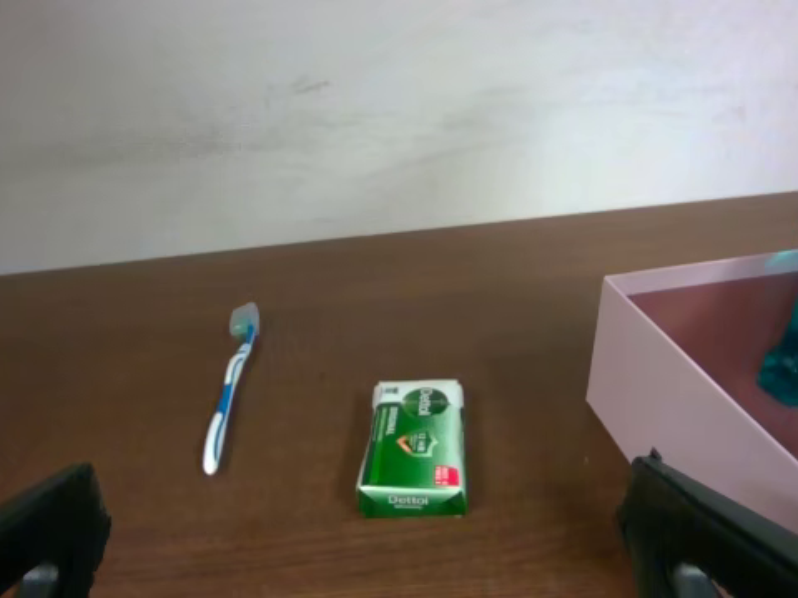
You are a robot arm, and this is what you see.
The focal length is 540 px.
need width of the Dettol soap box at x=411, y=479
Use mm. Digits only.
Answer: 52
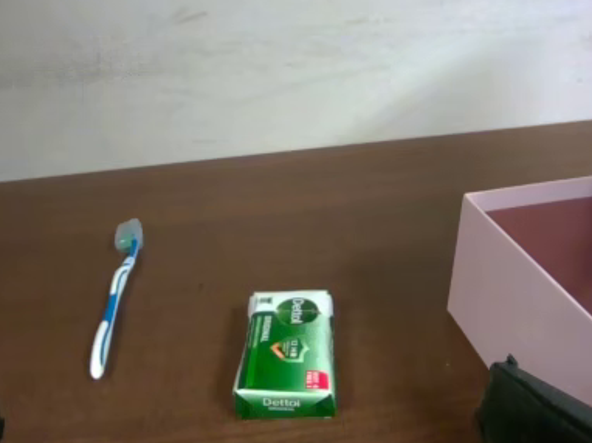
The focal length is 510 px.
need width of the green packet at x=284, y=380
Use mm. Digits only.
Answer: 52
